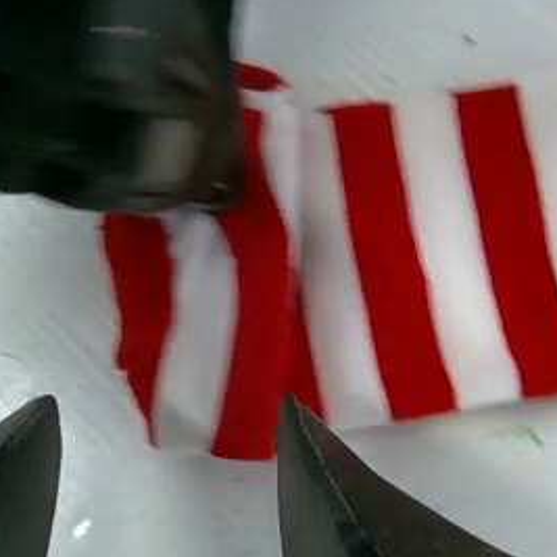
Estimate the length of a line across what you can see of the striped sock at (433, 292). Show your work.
Real size ≈ 8.0 cm
Endpoints: (397, 100), (455, 408)
Size in the image = sqrt((455 - 397)^2 + (408 - 100)^2) = 313 px
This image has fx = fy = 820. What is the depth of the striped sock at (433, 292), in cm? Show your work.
Depth = focal length * real size / size in the image = 820 * 8.0 / 313 = 21.0 cm
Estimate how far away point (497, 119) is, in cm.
20.9
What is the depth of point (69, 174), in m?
0.112
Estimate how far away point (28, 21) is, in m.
0.096
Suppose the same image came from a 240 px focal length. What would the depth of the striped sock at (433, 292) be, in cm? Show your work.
Depth = focal length * real size / size in the image = 240 * 8.0 / 313 = 6.1 cm
